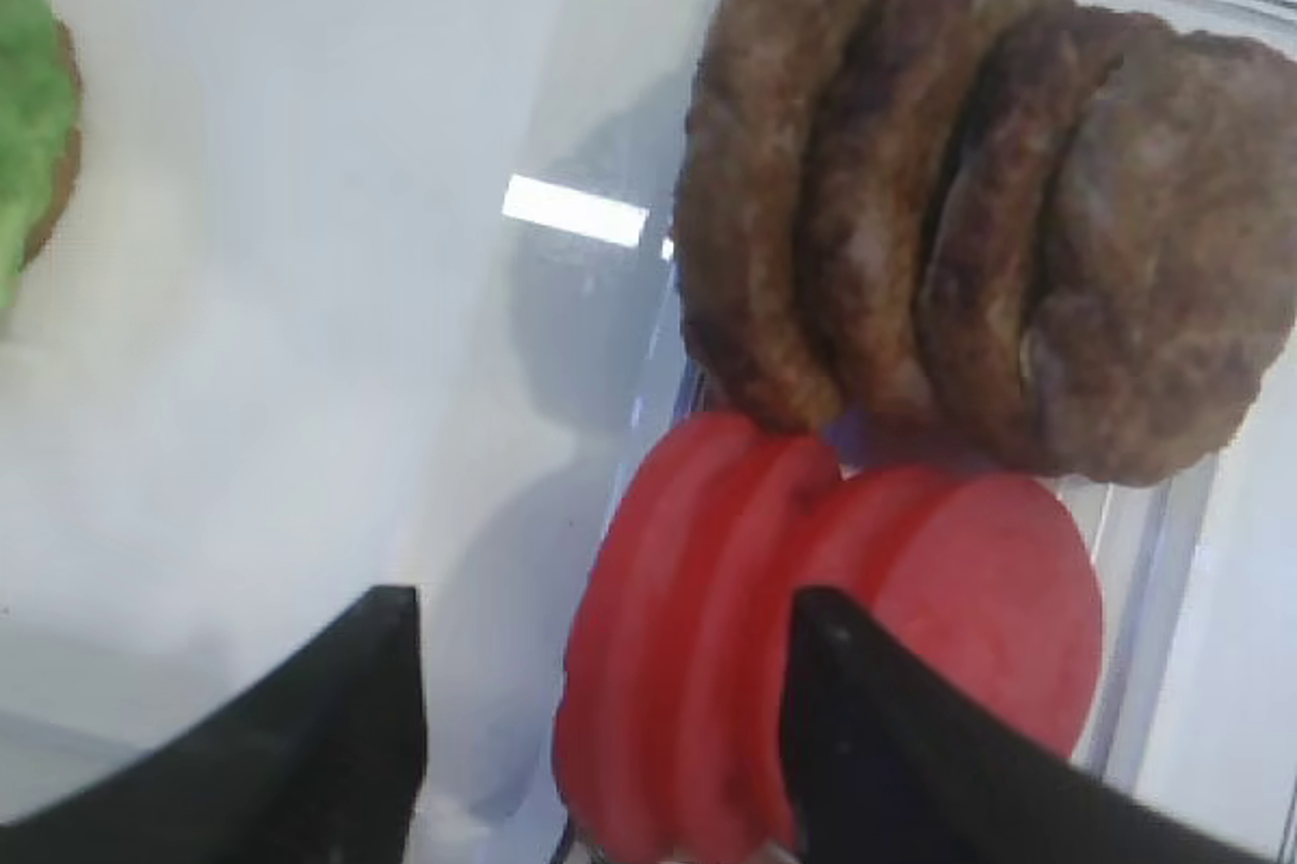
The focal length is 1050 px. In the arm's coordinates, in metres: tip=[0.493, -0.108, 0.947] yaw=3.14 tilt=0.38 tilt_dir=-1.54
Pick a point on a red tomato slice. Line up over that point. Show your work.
Red tomato slice: at (650, 533)
Where the gripper would land: (607, 609)
Error right in the image ≈ 0.007 m
Error up in the image ≈ 0.012 m
Image right, in the arm's axes = (cos(yaw), sin(yaw)) = (cos(3.14), sin(3.14)) = (-1.000, 0.002)
Image up, in the arm's axes = (-sin(yaw), cos(yaw)) = (-0.002, -1.000)
Move = error right × image right + error up × image up = 0.007 × (-1.000, 0.002) + 0.012 × (-0.002, -1.000) = (-0.007, -0.012) m
New position = tip + move = (0.493, -0.108) + (-0.007, -0.012) = (0.486, -0.120) m
Length of the move = √((-0.007)² + (-0.012)²) = 0.014 m
Lined up to begin with (within 0.02 m)? 0.014 < 0.02, so yes
